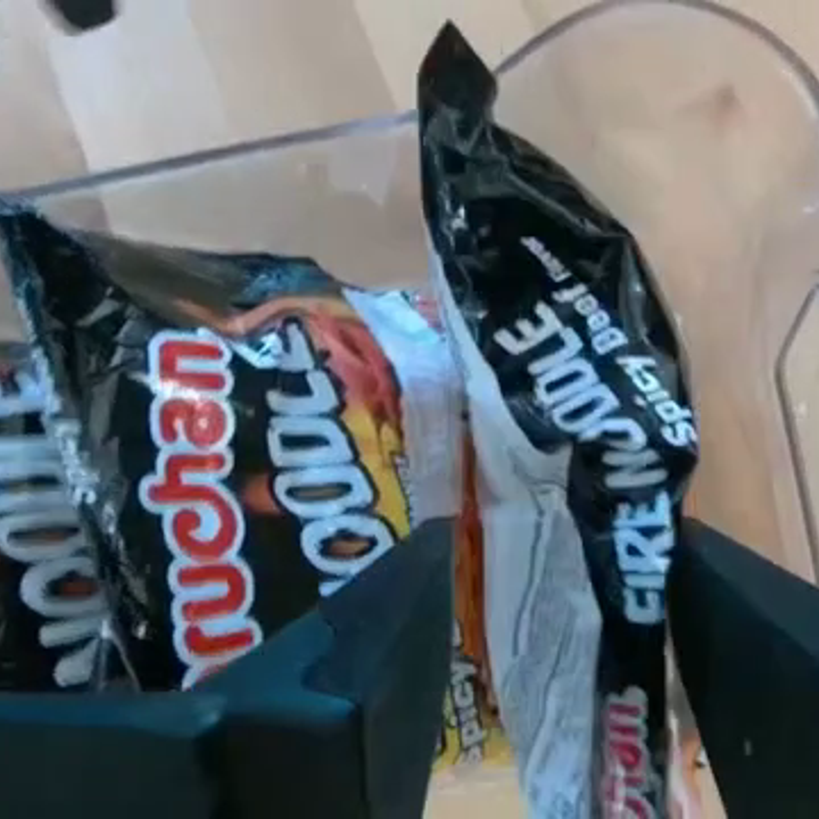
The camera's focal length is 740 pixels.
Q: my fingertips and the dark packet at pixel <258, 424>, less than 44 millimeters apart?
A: no
